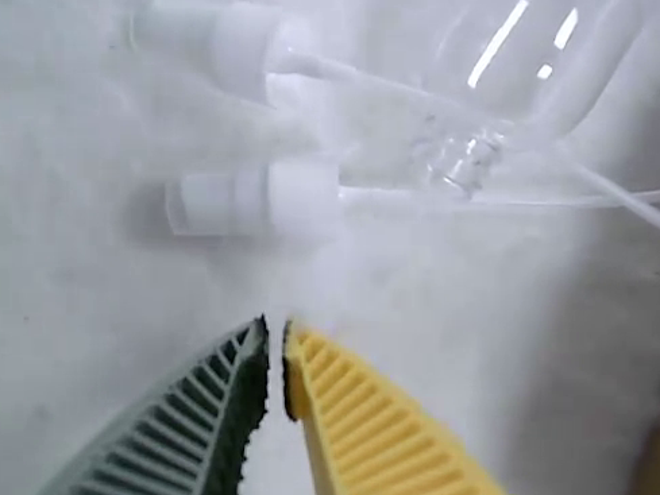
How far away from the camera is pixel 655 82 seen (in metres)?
0.16

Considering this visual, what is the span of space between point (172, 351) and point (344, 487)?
0.08m

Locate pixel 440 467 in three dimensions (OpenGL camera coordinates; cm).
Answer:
(1.7, -3.3, -9.3)

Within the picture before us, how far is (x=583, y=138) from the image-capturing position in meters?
0.16

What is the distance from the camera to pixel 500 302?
160mm

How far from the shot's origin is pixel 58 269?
15.4 cm

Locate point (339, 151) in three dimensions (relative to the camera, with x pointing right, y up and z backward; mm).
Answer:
(2, 25, -158)

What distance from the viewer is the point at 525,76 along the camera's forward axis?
16.0cm

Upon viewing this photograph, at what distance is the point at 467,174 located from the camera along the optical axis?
0.522 ft

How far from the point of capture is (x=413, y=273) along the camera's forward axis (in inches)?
6.25

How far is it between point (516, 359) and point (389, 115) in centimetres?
7.0

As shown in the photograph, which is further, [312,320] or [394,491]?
[312,320]

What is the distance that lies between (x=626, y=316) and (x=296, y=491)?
95 millimetres

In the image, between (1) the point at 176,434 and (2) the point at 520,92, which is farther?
(2) the point at 520,92

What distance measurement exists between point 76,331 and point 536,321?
118mm

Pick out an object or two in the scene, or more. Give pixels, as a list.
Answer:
- clear bottle (543,18)

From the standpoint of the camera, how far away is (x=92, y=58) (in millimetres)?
155
